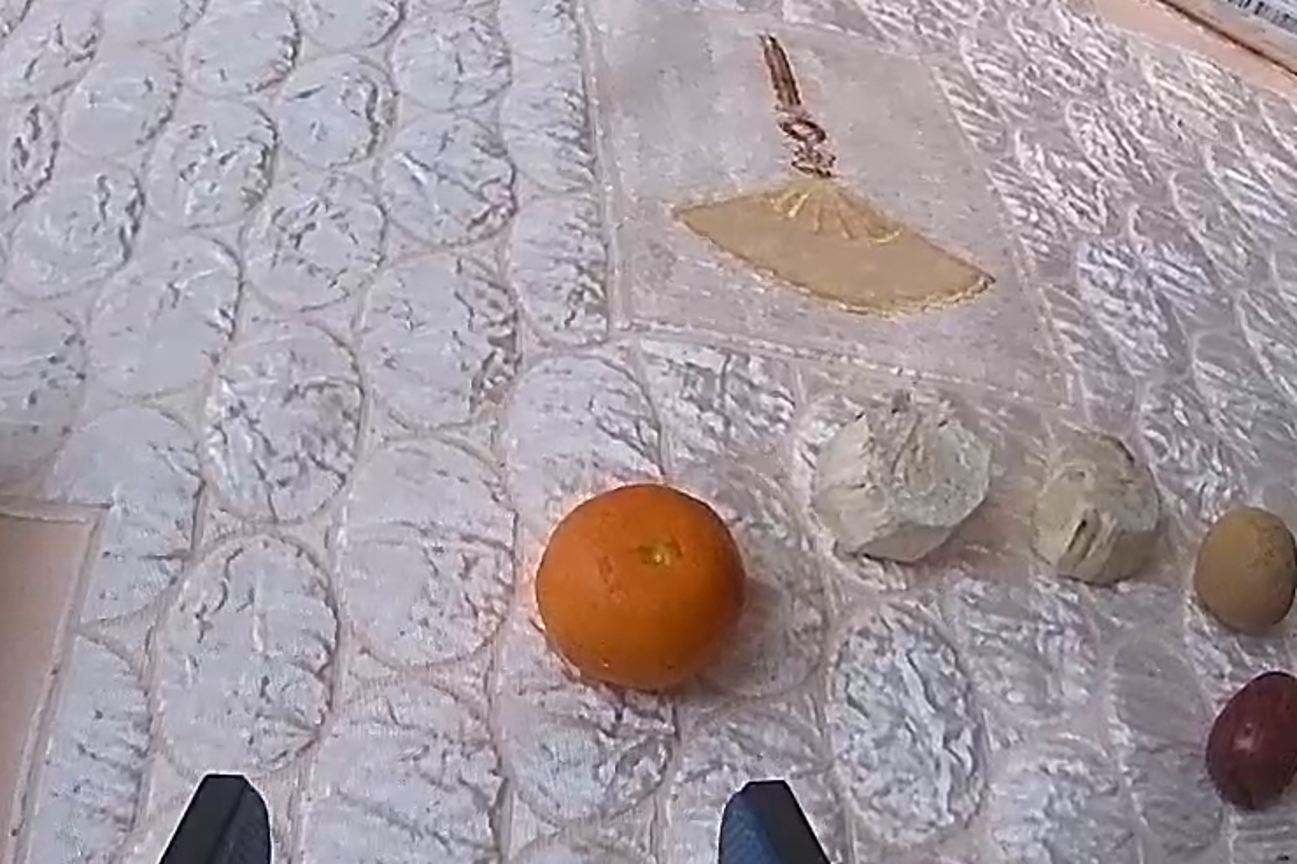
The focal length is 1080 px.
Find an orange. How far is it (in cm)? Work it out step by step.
Pixel: (644, 580)
Endpoints: (543, 553), (737, 618)
Size in the image = √((737 - 543)² + (618 - 553)²) = 205 px
Physical size ≈ 3.1 cm
Distance = focal length · physical size / size in the image = 1080 · 3.1 / 205 = 16.3 cm
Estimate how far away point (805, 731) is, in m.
0.17
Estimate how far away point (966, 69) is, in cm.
27.8
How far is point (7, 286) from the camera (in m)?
0.21
